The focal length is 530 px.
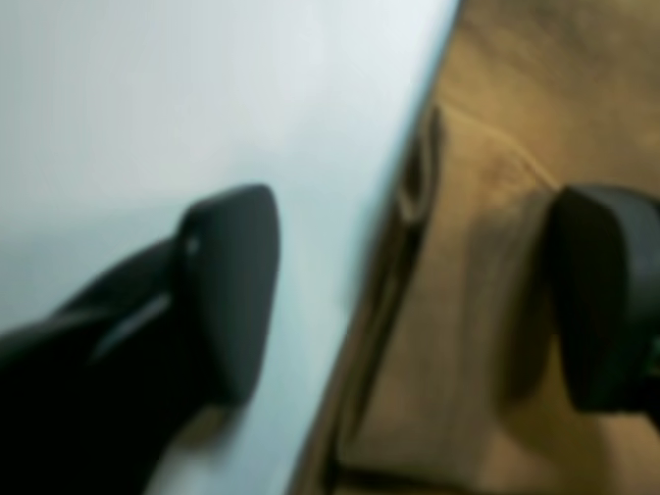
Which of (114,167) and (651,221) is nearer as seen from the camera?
(651,221)

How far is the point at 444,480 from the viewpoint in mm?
94

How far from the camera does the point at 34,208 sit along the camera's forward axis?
0.369 ft

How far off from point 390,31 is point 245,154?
4.0cm

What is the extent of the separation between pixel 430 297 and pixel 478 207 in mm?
19

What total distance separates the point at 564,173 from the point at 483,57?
0.029m

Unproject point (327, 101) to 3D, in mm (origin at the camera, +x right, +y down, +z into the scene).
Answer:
(0, -30, 113)

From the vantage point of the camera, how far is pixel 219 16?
0.371 ft

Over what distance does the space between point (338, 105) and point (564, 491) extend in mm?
90

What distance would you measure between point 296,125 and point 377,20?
2.8cm

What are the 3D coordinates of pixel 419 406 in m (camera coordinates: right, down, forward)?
(0.016, 0.028, 0.094)

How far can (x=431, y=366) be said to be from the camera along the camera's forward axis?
0.094 m

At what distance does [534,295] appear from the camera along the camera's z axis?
9.7cm

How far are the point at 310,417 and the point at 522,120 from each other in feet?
0.242

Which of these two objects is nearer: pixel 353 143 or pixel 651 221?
pixel 651 221

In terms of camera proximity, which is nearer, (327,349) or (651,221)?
(651,221)

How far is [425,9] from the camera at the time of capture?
0.112m

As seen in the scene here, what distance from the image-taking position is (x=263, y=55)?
0.113 meters

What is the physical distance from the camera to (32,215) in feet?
0.369

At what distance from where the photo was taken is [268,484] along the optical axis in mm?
110

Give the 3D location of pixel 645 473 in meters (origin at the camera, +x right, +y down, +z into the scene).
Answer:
(0.062, 0.045, 0.095)
